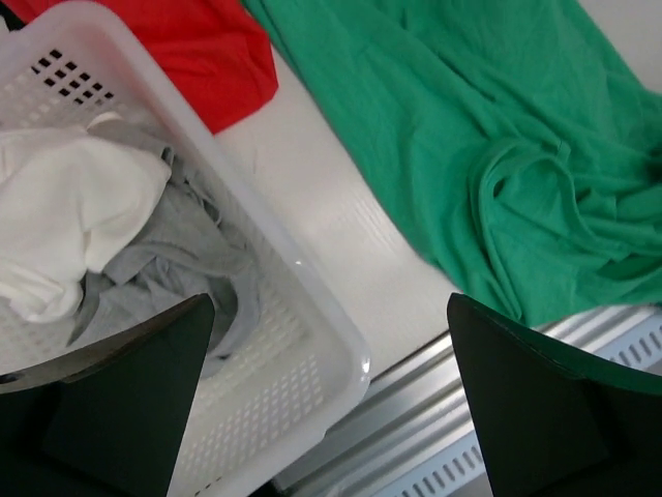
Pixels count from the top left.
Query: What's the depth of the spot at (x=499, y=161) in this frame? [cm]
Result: It's 33 cm away.
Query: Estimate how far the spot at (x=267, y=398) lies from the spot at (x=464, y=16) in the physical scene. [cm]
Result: I get 37 cm.
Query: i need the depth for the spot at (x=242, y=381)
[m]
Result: 0.38 m from the camera.
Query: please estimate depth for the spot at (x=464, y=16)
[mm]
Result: Somewhere near 346 mm.
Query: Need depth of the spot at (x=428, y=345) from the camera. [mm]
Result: Its depth is about 385 mm.
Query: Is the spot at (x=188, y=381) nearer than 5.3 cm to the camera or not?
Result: No
